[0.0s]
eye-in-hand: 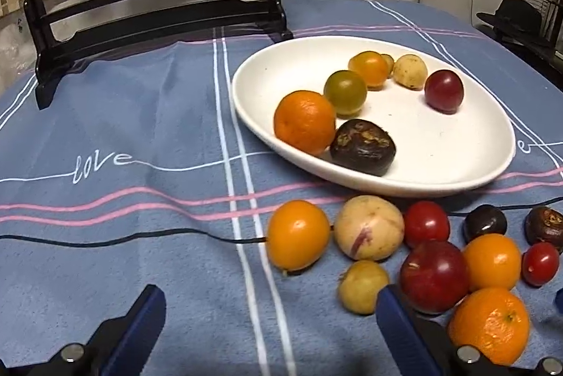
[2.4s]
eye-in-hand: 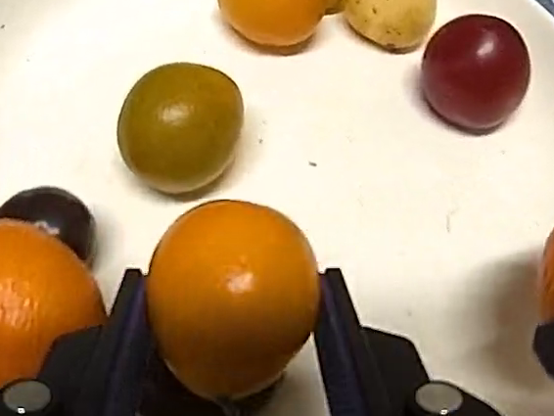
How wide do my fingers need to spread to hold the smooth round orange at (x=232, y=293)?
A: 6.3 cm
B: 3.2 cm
B
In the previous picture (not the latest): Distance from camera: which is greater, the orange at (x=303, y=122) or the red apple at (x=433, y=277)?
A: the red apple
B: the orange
B
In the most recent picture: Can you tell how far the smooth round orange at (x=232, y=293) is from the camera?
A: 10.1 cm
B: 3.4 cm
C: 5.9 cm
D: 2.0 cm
A
